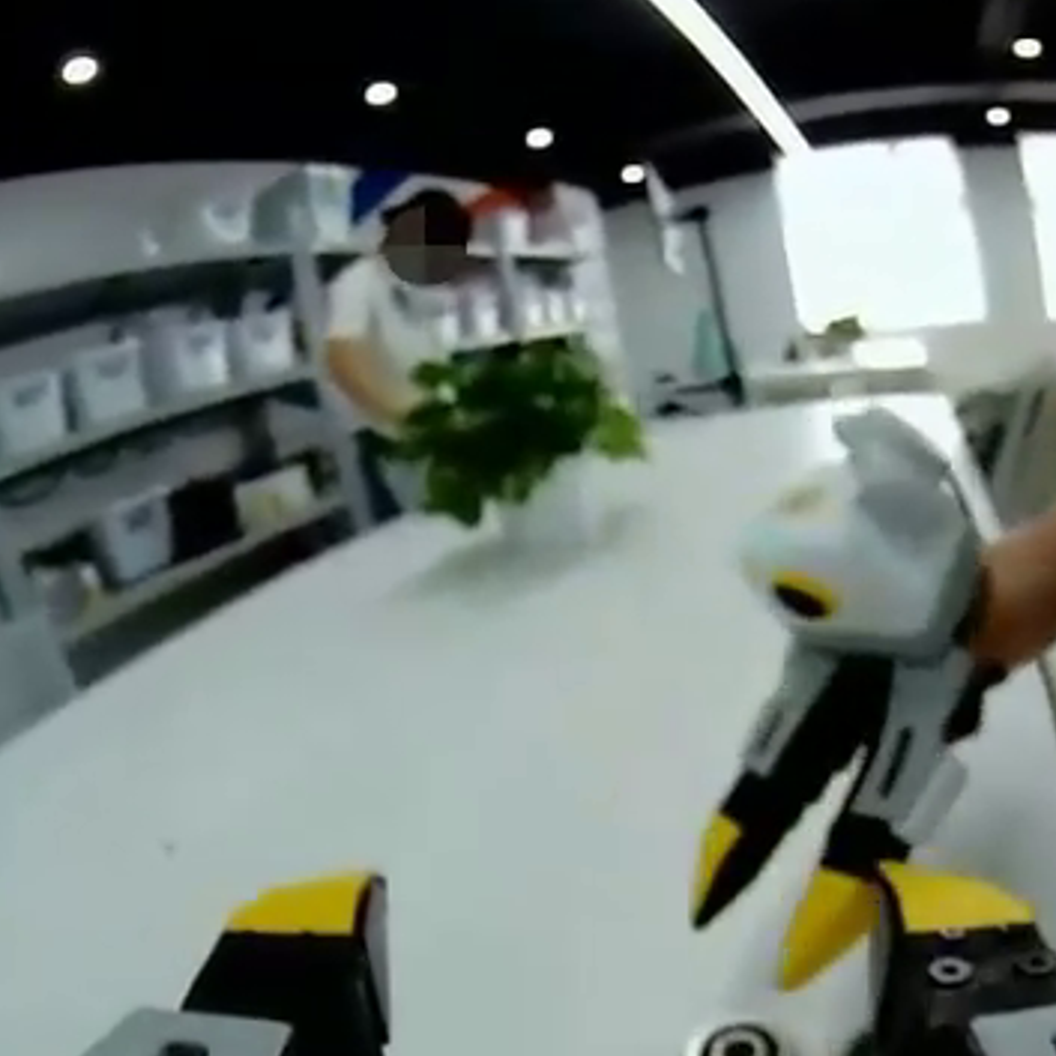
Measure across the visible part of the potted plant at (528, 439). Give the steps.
Actual size ≈ 34.7 cm
Edges: (393, 439), (644, 439)
Size in pixels = 644 - 393 = 251 px
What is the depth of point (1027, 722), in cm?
34.4
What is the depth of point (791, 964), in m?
0.181
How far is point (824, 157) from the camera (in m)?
4.114
